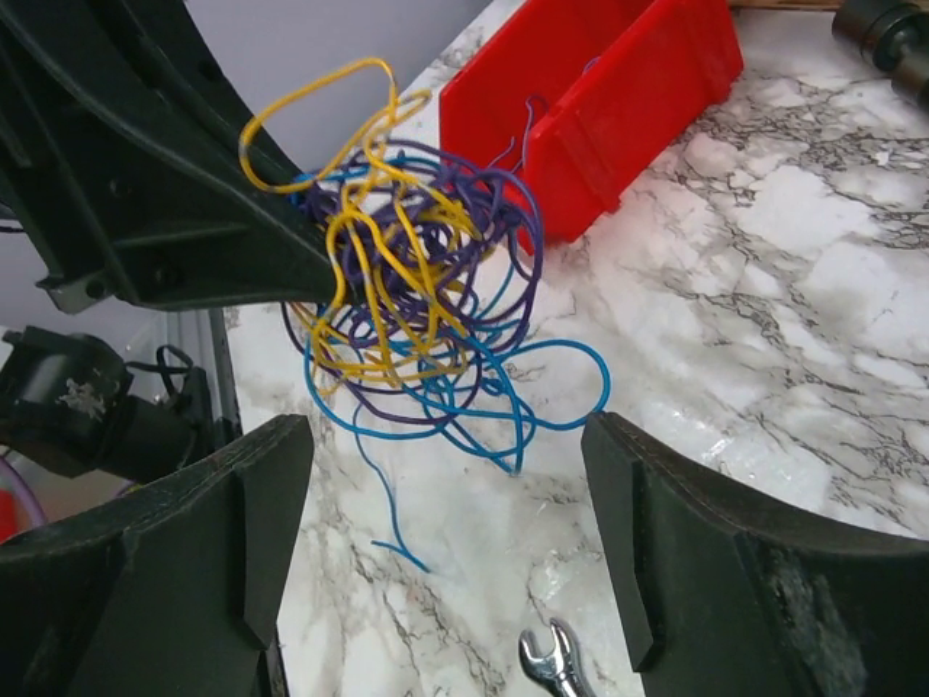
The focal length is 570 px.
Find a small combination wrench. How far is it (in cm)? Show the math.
Location: (556, 671)
Edges: (525, 673), (579, 655)
Apparent span = sqrt((579 - 525)^2 + (673 - 655)^2) = 57 px
Actual span: about 2.4 cm
Distance = focal length * actual span / apparent span = 570 * 2.4 / 57 = 24.0 cm
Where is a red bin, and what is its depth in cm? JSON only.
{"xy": [614, 76], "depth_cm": 28.7}
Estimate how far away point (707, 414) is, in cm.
24.7
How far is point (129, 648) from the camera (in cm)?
7.0
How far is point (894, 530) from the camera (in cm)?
19.0
